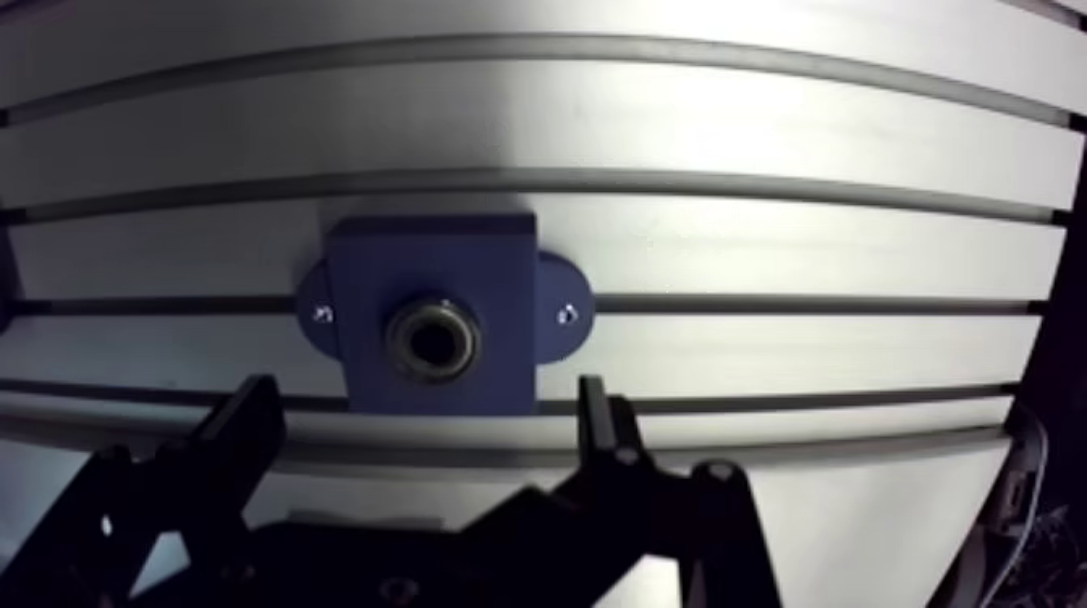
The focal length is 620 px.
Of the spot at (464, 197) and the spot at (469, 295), the spot at (469, 295) is higher.
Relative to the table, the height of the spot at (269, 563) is 16.5cm.
